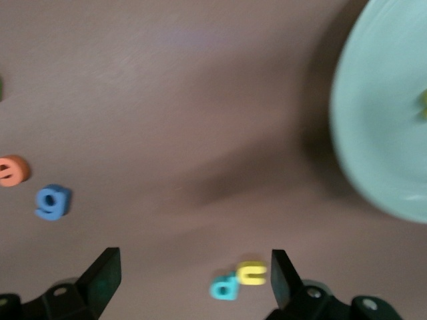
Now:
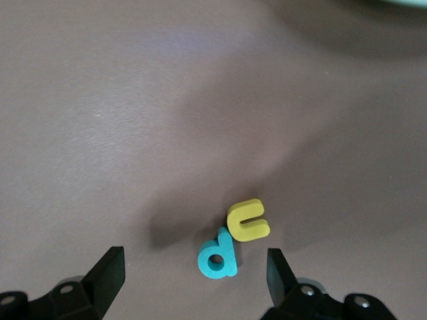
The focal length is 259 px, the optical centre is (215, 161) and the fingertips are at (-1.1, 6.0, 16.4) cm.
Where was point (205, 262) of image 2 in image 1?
[214, 289]
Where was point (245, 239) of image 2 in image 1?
[247, 283]
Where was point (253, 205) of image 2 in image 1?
[258, 267]
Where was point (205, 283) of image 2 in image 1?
[210, 300]
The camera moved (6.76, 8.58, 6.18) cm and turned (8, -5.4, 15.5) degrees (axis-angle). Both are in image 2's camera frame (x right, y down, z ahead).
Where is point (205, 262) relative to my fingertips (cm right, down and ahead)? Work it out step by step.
Same point in image 1: (214, 289)
Lens distortion: small
With the camera's turn undone = (214, 289) rotated by (-8, 5.4, -15.5) degrees = (282, 331)
Parallax in x = 282 - 205 = 77 px
Pixels from centre = 282 - 215 = 67 px
Depth = (focal length * move right - pixels from centre * move ahead) / parallax = (259 * 6.76 - 67 * 6.18) / 77 = (1750.84 - 414.06) / 77 = 1336.78 / 77 = 17.4 cm
Right of the camera = (x - centre x) * depth / focal length = (205 - 215) * 17.4 / 259 = -0.7 cm
Down from the camera = (y - centre y) * depth / focal length = (262 - 161) * 17.4 / 259 = 6.8 cm
From the fingertips = (right, down, depth) - fingertips = (-0.7, 6.8, 17.4) - (-1.1, 6.0, 16.4) = (0.4, 0.8, 1.0) cm
Between the fingers? maybe
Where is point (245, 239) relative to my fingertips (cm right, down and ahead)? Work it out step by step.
Same point in image 1: (247, 283)
Lens distortion: small
With the camera's turn undone = (247, 283) rotated by (-8, 5.4, -15.5) degrees = (316, 315)
Parallax in y = 315 - 239 = 76 px
Pixels from centre = 315 - 161 = 154 px
Depth = (focal length * move down - pixels from centre * move ahead) / parallax = (259 * 8.58 - 154 * 6.18) / 76 = (2222.22 - 951.72) / 76 = 1270.5 / 76 = 16.7 cm
Right of the camera = (x - centre x) * depth / focal length = (245 - 215) * 16.7 / 259 = 1.9 cm
Down from the camera = (y - centre y) * depth / focal length = (239 - 161) * 16.7 / 259 = 5.0 cm
From the fingertips = (right, down, depth) - fingertips = (1.9, 5.0, 16.7) - (-1.1, 6.0, 16.4) = (3.0, -1.0, 0.3) cm
Between the fingers? maybe
